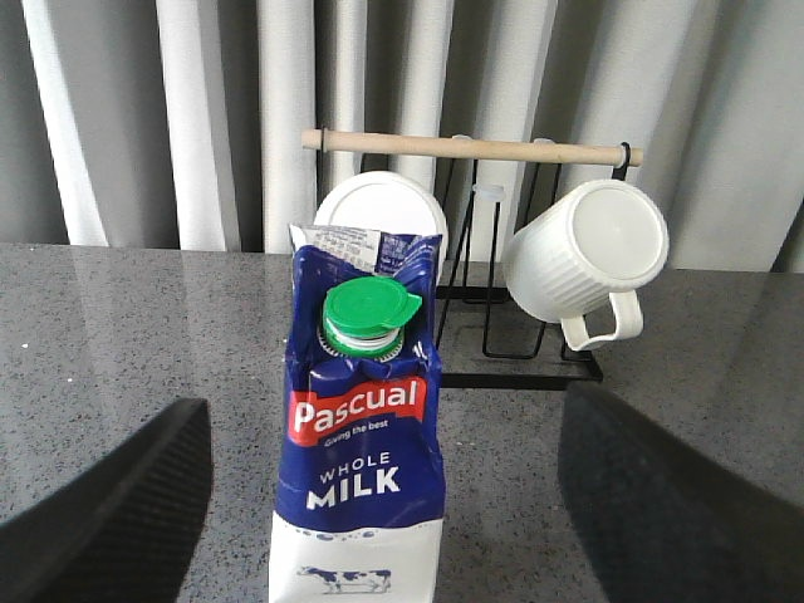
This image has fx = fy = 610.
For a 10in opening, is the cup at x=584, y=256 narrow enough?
yes
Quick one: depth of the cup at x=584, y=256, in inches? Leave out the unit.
15.2
